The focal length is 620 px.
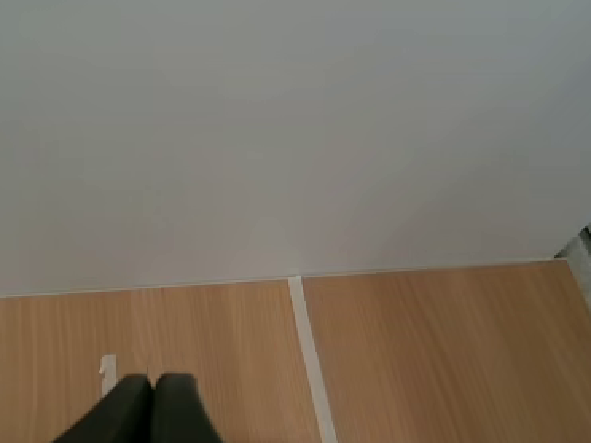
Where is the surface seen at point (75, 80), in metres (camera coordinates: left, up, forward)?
(0.115, 0.074, 0.314)

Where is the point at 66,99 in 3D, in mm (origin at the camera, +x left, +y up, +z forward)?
(124, 66, 324)

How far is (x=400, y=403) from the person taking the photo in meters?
0.504

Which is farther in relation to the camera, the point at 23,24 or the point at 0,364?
the point at 0,364

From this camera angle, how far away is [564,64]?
385 millimetres

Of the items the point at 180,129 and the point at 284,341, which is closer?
the point at 180,129

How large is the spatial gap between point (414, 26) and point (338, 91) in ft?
0.183

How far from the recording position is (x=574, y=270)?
0.606 m

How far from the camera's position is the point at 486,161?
1.504 ft

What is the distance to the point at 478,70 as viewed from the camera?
0.373 m

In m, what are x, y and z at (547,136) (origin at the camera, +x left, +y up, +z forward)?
(-0.172, 0.059, 0.446)

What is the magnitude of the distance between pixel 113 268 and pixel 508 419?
0.341m

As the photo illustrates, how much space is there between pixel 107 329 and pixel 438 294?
0.292 m

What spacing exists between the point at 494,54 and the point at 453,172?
113 millimetres

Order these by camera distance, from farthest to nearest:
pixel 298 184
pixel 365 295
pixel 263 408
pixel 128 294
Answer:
pixel 365 295 → pixel 128 294 → pixel 263 408 → pixel 298 184

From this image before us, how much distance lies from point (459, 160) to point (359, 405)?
8.10 inches

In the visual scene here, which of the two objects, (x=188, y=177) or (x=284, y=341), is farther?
(x=284, y=341)

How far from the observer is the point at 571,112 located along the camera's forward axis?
42.8 cm

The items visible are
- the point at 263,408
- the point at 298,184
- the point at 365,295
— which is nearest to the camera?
the point at 298,184

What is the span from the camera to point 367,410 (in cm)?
49.5

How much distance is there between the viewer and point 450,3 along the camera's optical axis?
0.326 meters

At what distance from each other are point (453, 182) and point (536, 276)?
0.184m

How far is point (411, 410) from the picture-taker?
502mm
